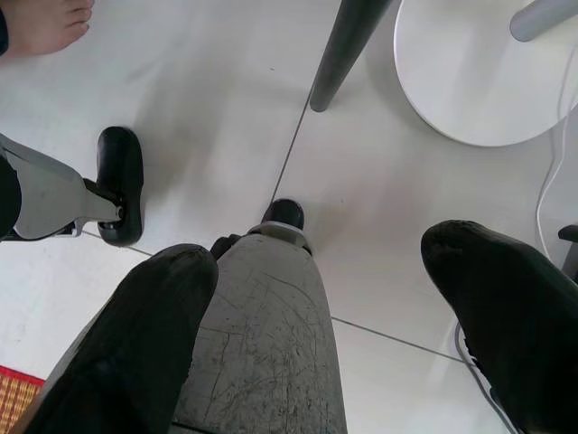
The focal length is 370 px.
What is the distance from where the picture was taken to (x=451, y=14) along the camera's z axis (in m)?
0.530

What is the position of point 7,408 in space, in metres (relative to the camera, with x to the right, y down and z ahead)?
(-0.495, 0.346, 0.640)

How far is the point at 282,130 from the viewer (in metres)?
0.592

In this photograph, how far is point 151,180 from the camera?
0.600m

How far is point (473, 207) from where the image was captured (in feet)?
1.945

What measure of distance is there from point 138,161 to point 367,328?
46.9 cm

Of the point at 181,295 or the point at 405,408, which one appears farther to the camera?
the point at 405,408

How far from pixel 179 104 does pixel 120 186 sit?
0.526 ft

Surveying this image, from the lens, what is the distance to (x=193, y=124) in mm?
591

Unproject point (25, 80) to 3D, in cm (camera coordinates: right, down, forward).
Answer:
(-42.5, -20.9, 58.4)

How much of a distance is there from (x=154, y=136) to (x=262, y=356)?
55.4cm

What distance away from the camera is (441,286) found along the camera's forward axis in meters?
0.098

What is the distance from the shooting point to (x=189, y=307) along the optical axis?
0.082 meters

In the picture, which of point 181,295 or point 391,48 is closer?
point 181,295

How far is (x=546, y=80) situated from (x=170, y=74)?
0.571 metres

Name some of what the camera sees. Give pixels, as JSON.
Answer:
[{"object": "dark table leg", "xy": [347, 50]}]

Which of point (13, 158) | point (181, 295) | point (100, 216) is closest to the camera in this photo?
point (181, 295)

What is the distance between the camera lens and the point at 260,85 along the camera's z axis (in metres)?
0.588
